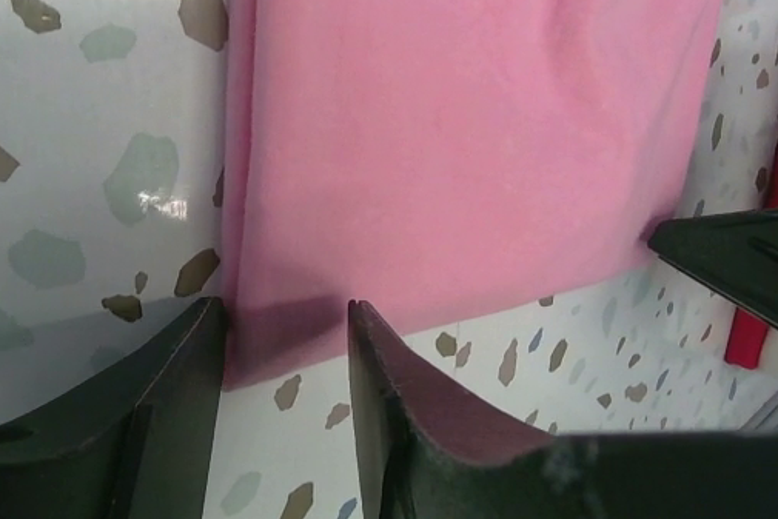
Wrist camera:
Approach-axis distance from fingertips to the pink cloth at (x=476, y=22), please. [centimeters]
approx. 8cm

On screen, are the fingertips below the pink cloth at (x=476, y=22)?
yes

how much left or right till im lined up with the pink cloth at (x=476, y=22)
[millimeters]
right 55mm

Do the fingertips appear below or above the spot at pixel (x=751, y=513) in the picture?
above

